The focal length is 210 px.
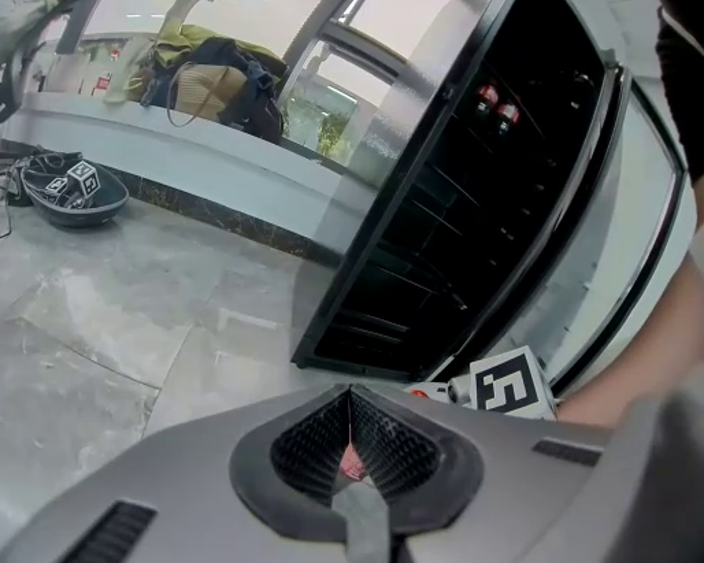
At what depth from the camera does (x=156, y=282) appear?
1.263 ft

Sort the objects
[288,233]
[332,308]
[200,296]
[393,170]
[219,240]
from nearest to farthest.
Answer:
1. [393,170]
2. [332,308]
3. [200,296]
4. [219,240]
5. [288,233]

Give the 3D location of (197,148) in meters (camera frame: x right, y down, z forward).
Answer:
(-0.560, -0.494, 0.577)

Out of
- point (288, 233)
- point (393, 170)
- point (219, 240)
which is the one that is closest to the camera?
point (393, 170)

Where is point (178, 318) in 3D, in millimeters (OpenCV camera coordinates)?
(-365, 76, 354)

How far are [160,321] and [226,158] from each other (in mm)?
617

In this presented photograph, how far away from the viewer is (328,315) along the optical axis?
0.364 metres

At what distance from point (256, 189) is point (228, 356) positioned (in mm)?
625

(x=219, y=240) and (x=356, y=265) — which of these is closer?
(x=356, y=265)

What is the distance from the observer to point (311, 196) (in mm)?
764

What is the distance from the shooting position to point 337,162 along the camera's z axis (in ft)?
3.215

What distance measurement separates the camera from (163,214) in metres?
0.618

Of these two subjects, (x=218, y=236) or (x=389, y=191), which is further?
(x=218, y=236)

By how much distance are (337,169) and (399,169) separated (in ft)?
2.691

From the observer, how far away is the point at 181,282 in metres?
0.431

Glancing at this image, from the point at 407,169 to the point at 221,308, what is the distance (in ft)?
1.586

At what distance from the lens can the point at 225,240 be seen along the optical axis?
0.702 m

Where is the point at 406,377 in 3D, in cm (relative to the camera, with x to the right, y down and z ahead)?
(15.3, 26.9, 53.8)

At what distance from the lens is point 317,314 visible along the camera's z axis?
36.5 cm

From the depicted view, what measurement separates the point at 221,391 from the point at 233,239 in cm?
62.0

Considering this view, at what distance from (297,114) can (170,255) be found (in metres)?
0.849

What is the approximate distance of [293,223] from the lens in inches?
31.72

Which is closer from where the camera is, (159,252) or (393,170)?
(393,170)
